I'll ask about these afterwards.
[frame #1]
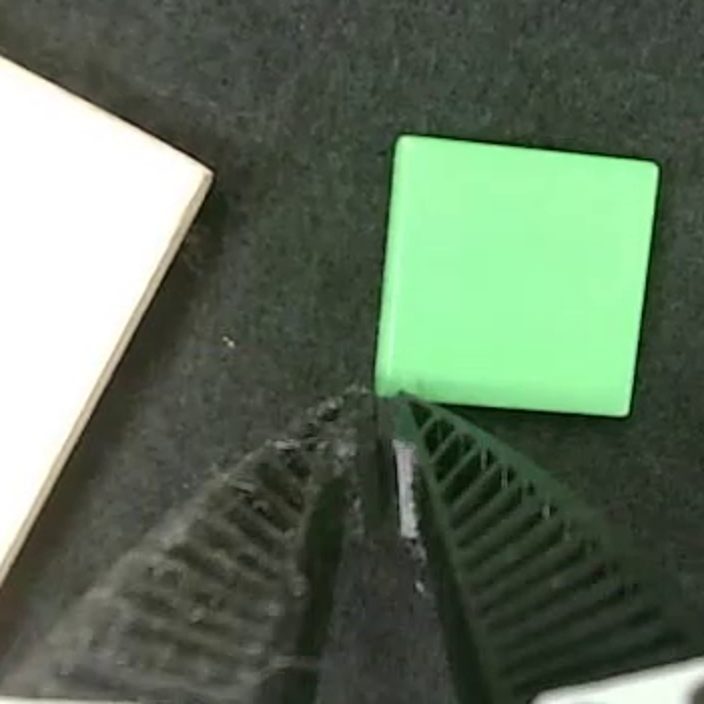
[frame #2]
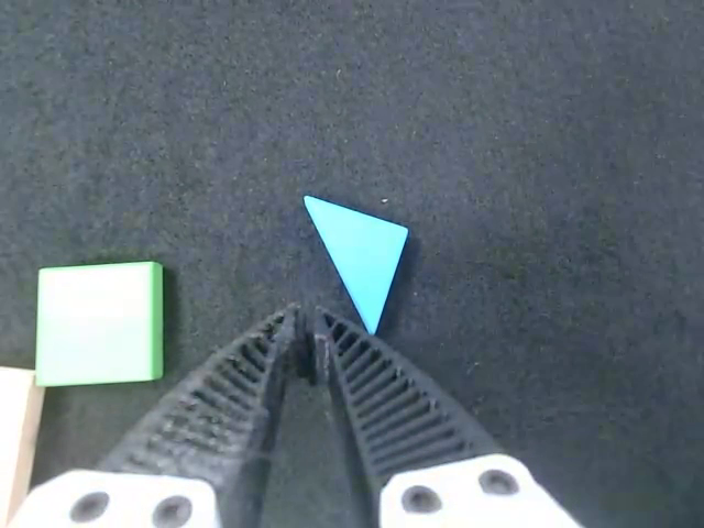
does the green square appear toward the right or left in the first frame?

right

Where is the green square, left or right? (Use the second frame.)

left

